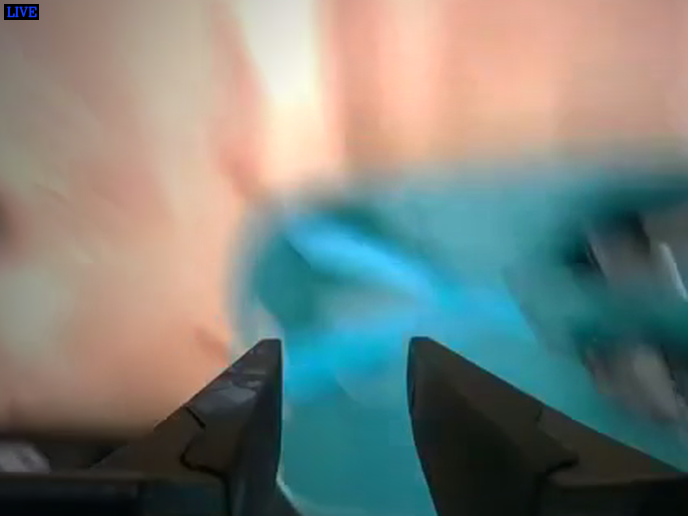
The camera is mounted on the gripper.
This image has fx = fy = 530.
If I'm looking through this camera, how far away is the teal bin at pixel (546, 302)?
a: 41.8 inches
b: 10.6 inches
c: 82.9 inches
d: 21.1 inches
b
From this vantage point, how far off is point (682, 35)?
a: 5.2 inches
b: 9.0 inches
b
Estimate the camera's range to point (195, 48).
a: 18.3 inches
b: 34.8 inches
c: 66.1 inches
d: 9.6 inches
d
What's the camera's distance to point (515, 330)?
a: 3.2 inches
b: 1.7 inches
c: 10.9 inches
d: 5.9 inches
c
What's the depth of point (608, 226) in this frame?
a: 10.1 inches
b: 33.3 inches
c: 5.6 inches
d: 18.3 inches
a
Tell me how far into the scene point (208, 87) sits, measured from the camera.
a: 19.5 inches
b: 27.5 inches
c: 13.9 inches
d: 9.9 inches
d
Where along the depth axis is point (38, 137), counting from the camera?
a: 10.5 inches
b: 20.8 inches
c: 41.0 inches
a
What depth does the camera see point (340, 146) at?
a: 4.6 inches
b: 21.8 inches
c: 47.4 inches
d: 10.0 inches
d
